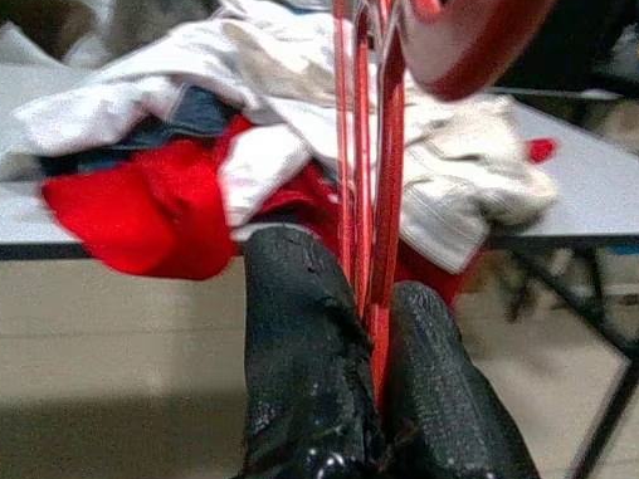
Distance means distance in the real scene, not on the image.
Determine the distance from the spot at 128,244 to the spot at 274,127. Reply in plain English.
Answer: It's about 16.8 cm.
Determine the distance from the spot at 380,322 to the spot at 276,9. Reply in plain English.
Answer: It's about 55.5 cm.
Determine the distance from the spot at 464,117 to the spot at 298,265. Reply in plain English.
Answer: It's about 50.6 cm.
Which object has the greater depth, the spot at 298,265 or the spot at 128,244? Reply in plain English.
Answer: It's the spot at 128,244.
